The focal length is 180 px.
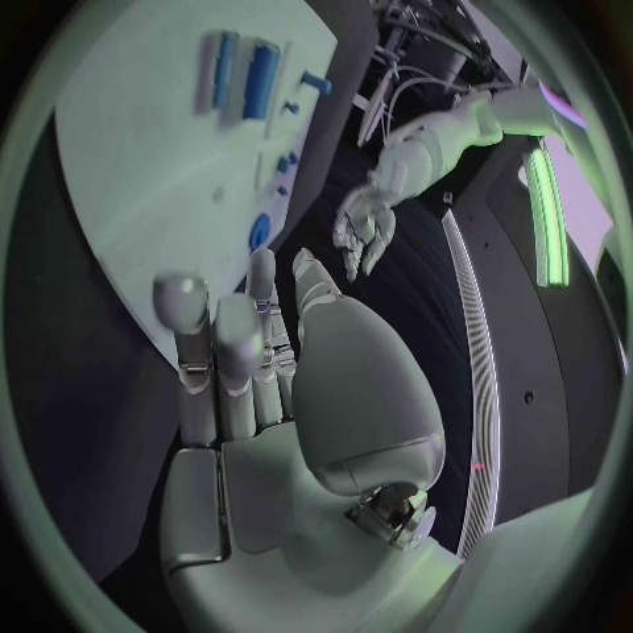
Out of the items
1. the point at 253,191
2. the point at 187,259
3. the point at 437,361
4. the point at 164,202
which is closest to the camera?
the point at 164,202

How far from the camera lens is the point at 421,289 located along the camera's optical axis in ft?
4.518

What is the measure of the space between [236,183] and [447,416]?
1.444 metres

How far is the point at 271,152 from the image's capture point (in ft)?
0.715

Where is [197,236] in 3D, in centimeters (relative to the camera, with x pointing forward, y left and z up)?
(17.2, 13.2, 7.4)

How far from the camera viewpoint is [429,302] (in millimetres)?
1352

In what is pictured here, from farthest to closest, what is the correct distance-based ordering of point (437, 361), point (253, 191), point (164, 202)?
point (437, 361) → point (253, 191) → point (164, 202)

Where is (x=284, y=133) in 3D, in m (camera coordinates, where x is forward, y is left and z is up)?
(0.217, 0.042, 0.225)

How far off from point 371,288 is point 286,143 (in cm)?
96.3

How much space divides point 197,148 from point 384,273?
1.291 metres

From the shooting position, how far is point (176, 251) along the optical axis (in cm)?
15.0

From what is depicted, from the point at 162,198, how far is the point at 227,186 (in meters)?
0.090

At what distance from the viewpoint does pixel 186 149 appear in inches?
3.98

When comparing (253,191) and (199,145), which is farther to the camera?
(253,191)

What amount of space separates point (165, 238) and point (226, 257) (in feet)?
0.442

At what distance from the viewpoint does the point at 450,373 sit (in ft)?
3.656

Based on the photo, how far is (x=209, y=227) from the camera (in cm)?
18.6

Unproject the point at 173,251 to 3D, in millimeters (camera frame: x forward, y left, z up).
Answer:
(146, 143, 54)

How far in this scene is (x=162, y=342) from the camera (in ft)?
0.610

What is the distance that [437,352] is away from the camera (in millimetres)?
1140

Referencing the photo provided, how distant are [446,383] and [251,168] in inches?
58.35

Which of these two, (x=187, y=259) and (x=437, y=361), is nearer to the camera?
(x=187, y=259)
